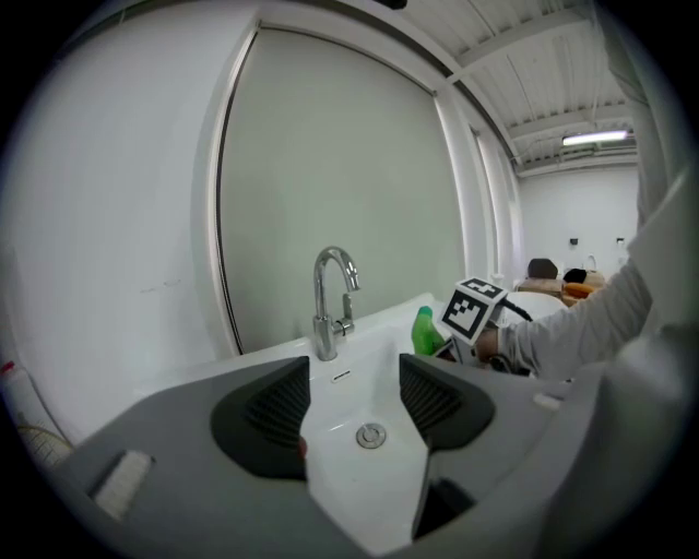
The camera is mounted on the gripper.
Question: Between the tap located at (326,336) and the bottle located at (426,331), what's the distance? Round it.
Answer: Approximately 8 in

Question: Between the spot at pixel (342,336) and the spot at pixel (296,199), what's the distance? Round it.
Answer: Approximately 18 in

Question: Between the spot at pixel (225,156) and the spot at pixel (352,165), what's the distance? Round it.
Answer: Approximately 19 in

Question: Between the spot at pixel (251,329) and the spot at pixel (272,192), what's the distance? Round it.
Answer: Approximately 17 in

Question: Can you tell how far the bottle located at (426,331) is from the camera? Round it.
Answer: Approximately 11 in

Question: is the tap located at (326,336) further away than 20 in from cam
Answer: No

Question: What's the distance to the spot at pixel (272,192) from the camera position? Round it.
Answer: Approximately 19 in

